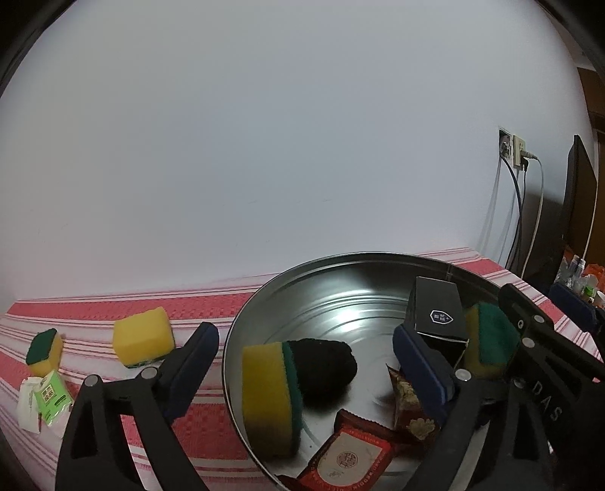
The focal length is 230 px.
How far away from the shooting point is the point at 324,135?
1.008 ft

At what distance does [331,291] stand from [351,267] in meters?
0.040

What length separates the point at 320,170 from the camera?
329 mm

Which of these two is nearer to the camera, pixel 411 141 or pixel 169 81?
pixel 169 81

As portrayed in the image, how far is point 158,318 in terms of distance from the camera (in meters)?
0.203

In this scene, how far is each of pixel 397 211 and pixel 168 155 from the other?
38.6cm

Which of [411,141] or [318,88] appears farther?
[411,141]

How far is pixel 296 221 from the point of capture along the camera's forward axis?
13.95 inches

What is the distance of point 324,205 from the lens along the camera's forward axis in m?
0.355

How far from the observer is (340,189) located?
0.350 metres

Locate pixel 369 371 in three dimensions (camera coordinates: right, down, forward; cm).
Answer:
(5.8, 10.3, 18.4)

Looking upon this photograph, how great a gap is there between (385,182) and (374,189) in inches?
0.98

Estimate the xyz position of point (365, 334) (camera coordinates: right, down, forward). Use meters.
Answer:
(0.064, 0.082, 0.229)

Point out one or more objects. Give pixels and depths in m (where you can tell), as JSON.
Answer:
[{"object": "yellow sponge", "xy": [142, 336], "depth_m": 0.183}, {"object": "small sponge", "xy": [44, 351]}, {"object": "striped cloth", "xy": [181, 427], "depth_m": 0.127}, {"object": "metal basin", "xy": [265, 302]}]

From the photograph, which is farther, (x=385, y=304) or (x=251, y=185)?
(x=251, y=185)

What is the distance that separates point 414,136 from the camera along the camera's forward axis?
33.7 centimetres

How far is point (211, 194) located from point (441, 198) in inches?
16.56

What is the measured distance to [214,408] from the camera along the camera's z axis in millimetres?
150
